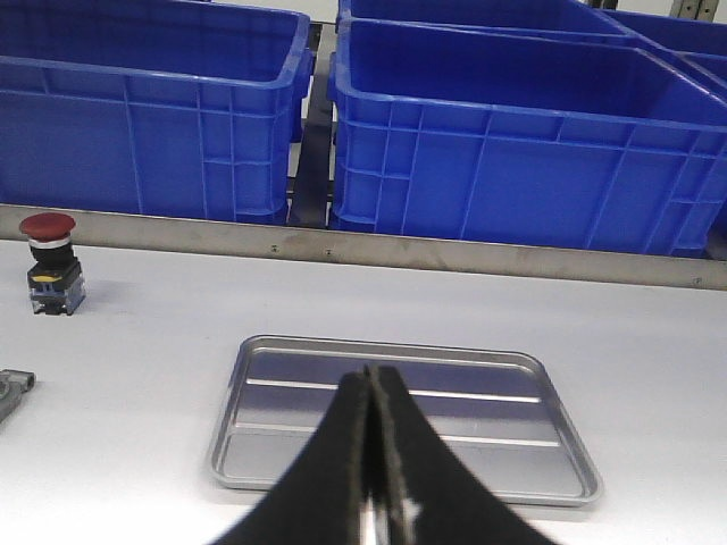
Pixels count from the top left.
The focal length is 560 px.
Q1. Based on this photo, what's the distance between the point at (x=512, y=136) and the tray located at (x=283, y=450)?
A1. Close to 35.2 centimetres.

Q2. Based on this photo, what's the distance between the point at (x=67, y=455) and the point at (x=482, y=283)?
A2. Close to 39.7 centimetres.

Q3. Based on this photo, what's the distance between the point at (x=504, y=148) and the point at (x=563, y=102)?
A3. Close to 33.0 centimetres.

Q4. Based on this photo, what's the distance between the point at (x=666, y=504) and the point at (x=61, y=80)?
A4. Close to 56.3 centimetres.

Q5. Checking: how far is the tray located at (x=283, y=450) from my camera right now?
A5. It's about 34.8 centimetres away.

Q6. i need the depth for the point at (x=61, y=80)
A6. 49.6 centimetres.

